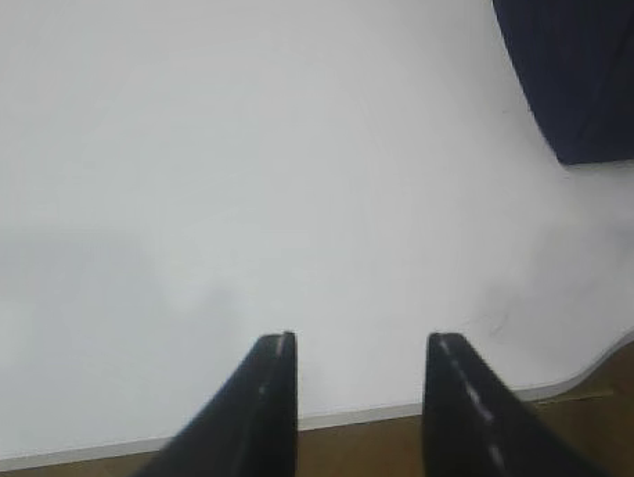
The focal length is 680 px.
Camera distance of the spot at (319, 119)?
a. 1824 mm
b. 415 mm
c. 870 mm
b
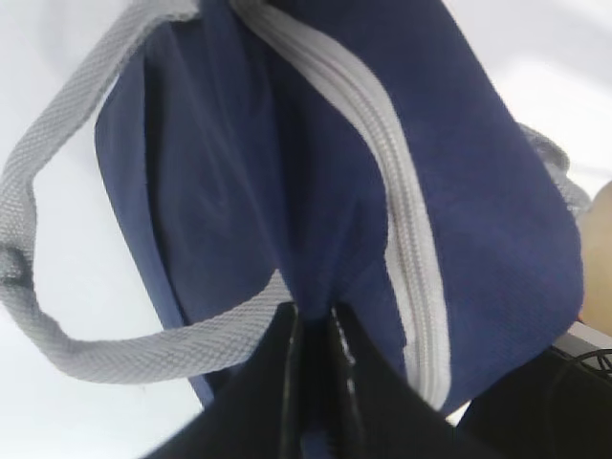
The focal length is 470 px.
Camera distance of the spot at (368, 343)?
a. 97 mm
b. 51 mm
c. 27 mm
a
